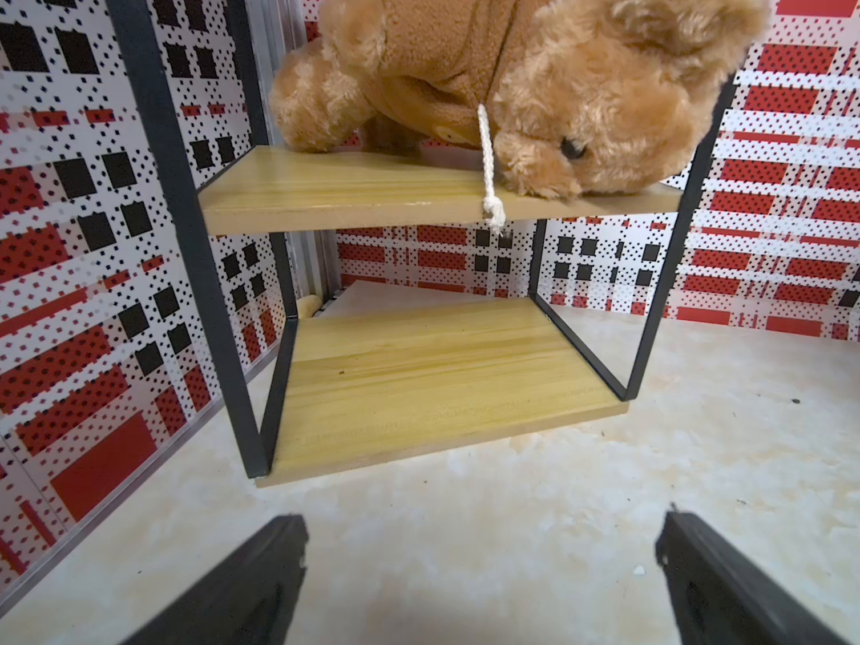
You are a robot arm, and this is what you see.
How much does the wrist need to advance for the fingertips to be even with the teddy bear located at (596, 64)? Around 14.1 cm.
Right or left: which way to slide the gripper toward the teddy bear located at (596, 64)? Right.
